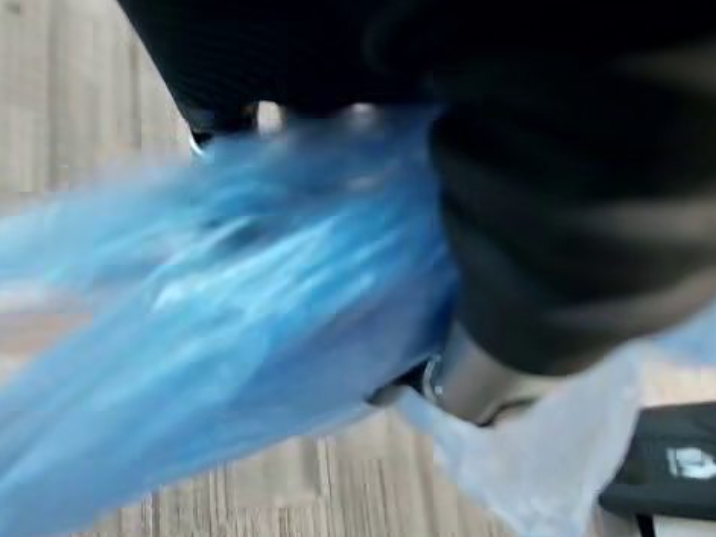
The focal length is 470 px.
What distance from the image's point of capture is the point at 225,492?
0.608 m

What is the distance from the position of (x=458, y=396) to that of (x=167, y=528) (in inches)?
23.30

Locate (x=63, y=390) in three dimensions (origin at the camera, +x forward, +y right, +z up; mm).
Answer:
(98, -58, -24)

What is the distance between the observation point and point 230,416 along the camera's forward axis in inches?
3.97

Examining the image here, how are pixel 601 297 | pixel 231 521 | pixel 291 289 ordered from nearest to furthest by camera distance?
1. pixel 601 297
2. pixel 291 289
3. pixel 231 521

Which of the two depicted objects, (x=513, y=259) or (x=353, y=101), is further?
(x=353, y=101)

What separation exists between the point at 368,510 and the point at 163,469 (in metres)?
0.725

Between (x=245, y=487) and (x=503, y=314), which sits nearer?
(x=503, y=314)

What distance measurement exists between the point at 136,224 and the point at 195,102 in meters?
0.028

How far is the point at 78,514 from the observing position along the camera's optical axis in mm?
105

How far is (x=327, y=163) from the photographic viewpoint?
4.09 inches

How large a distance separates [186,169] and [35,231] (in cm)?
3.2

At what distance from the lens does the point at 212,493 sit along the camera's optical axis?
0.596m

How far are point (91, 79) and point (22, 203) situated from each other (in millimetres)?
191

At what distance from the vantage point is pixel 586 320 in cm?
6.4

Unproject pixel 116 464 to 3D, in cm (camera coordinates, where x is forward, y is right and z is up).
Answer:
(9.9, -5.0, -4.1)

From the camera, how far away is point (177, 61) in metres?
0.085

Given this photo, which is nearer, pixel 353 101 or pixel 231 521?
pixel 353 101

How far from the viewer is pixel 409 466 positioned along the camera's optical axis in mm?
804

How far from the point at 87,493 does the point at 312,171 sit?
84mm

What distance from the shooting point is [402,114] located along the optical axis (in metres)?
0.099

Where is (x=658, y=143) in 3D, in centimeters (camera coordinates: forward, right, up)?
(4.7, 3.0, 1.2)

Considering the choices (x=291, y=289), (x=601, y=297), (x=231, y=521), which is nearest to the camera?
(x=601, y=297)
